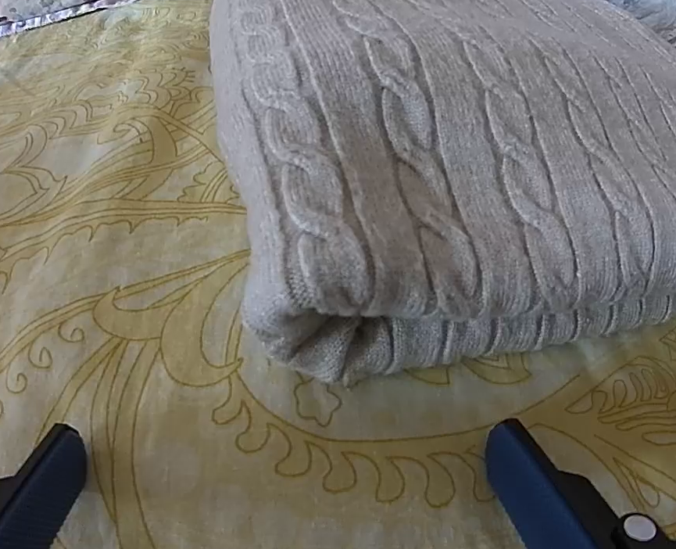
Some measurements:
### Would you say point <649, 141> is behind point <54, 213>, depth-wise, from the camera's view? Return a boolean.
false

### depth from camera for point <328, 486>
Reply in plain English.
The distance from the camera to point <328, 486> is 4.1 inches.

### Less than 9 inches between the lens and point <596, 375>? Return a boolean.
true

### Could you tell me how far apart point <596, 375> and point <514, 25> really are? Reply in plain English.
The segment joining point <596, 375> and point <514, 25> has a length of 4.6 inches.

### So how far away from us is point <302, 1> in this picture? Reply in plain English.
From the viewpoint of this photo, point <302, 1> is 5.3 inches away.

